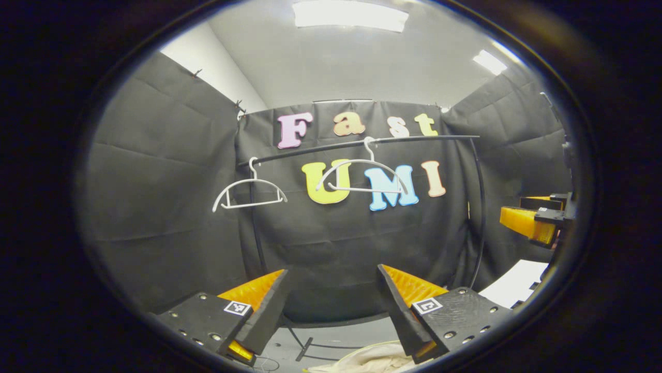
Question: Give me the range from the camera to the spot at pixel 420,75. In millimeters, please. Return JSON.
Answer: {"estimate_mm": 1763}

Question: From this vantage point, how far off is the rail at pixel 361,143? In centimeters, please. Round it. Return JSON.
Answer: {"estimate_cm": 50}

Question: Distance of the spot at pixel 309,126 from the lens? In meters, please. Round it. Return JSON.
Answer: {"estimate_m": 1.20}

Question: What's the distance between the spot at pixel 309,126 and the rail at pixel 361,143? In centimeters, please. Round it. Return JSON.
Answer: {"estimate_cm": 85}

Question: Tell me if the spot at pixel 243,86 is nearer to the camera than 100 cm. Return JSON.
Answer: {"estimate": false}

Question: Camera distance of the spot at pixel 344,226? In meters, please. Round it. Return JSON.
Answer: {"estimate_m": 0.95}

